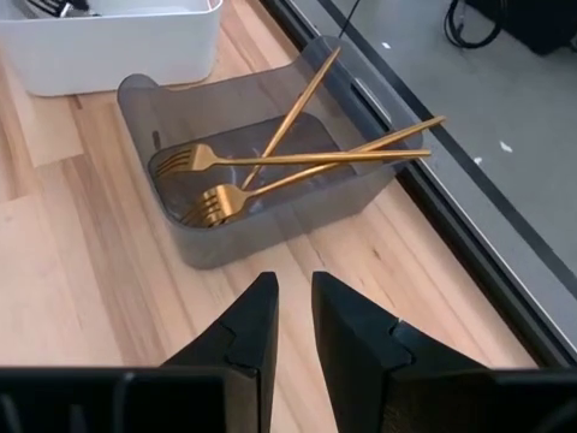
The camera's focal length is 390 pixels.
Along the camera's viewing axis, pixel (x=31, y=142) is 12.7 in out.
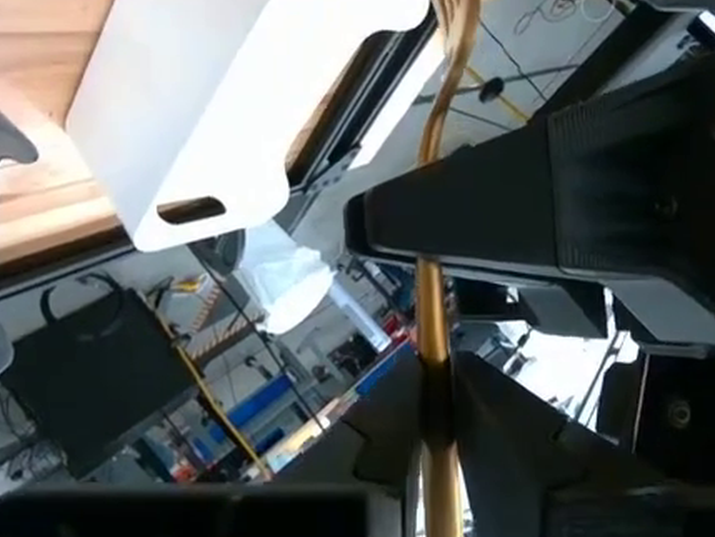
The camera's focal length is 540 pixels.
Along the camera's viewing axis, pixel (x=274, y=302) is 86.8 in out.
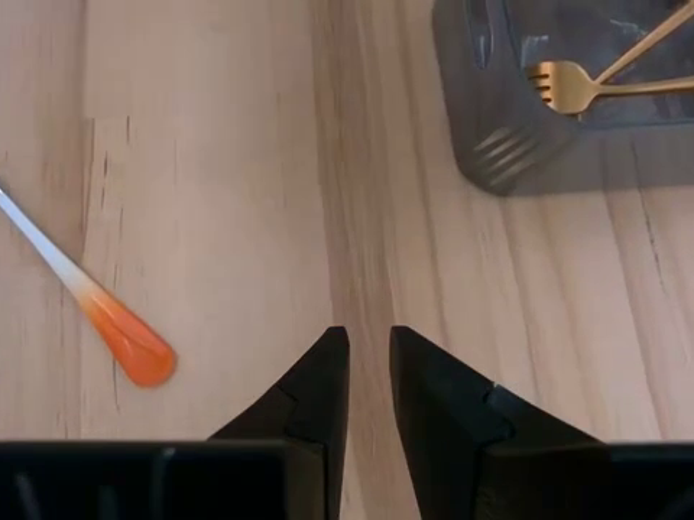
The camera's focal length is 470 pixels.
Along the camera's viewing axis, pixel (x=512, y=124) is 6.7 in out.
